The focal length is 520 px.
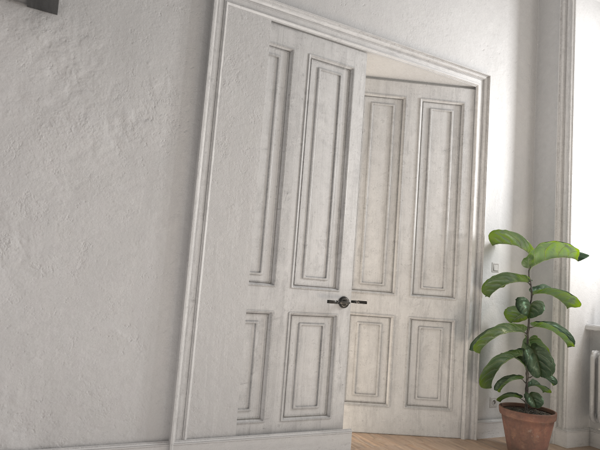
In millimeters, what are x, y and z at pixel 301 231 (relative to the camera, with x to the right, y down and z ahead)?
(10, 15, 3514)

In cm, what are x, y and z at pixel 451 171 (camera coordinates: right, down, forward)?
(124, -47, 424)

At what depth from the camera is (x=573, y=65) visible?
171 inches

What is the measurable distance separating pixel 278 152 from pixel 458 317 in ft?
6.39

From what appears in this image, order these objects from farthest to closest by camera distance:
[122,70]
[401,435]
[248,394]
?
[401,435], [248,394], [122,70]

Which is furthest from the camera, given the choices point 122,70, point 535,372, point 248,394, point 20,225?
point 535,372

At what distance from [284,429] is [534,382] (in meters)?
1.95

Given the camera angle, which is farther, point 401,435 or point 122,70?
point 401,435

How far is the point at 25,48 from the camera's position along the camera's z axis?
109 inches

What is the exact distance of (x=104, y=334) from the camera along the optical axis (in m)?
2.87

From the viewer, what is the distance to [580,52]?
4367 mm

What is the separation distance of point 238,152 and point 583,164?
2917 mm

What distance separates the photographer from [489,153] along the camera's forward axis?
4.32 metres

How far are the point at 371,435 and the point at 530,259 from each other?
1784 millimetres

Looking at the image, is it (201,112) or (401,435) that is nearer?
(201,112)

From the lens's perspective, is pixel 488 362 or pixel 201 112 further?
pixel 488 362

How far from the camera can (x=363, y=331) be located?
160 inches

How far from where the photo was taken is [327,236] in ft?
11.8

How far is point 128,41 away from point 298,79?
1121 millimetres

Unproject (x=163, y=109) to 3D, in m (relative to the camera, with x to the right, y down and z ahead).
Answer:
(-0.81, -0.71, 3.09)

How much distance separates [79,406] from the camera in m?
2.79

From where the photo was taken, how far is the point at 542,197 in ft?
14.6

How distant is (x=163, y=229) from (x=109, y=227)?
0.99 ft
